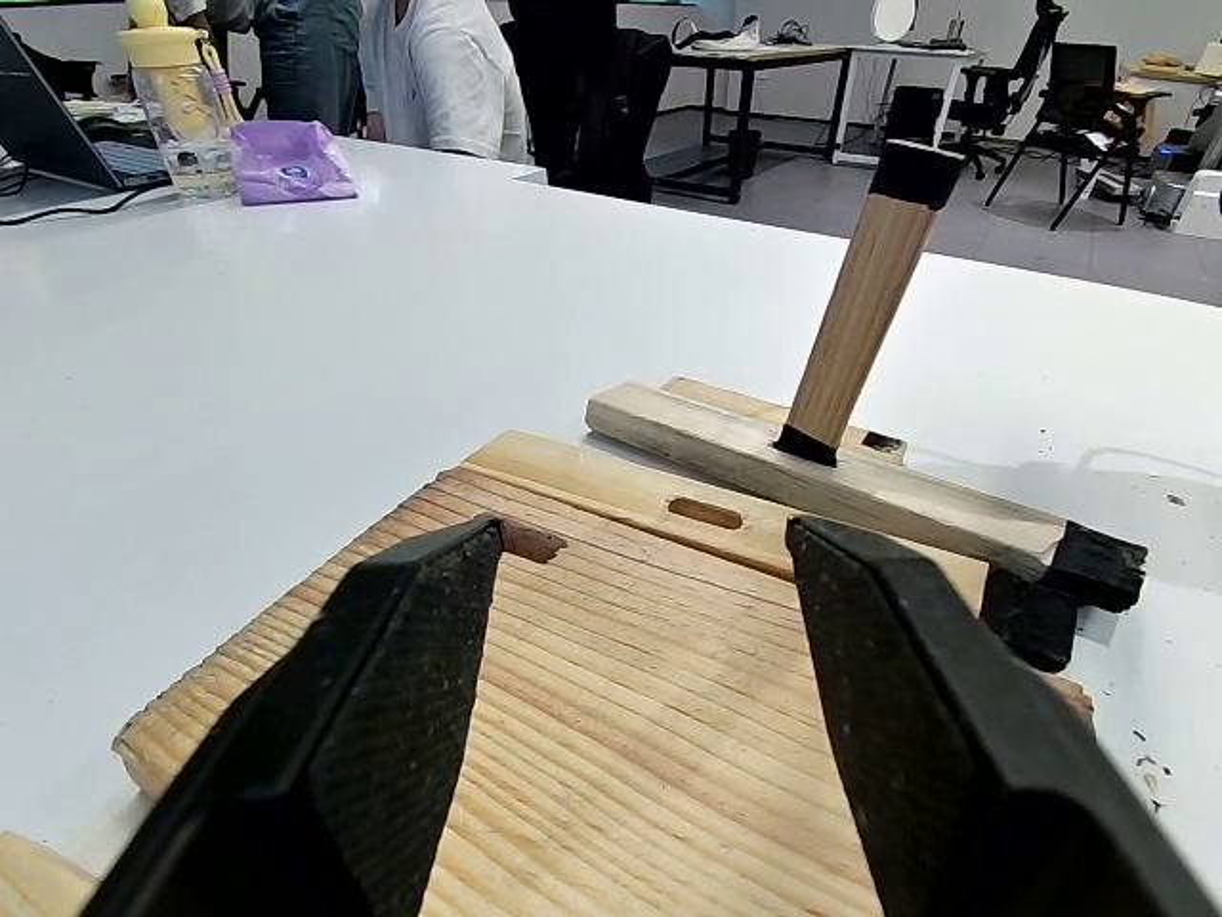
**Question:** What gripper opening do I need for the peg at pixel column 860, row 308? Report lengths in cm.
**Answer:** That'd be about 2.5 centimeters.

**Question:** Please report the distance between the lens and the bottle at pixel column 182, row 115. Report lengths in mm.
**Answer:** Looks like 601 millimeters.

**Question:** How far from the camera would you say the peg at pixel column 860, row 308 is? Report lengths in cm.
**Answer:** I'd say 22.6 centimeters.

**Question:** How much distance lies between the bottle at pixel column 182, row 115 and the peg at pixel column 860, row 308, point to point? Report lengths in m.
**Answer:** That's roughly 0.745 meters.

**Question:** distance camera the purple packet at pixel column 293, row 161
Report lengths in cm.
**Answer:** It's about 63.4 centimeters away.

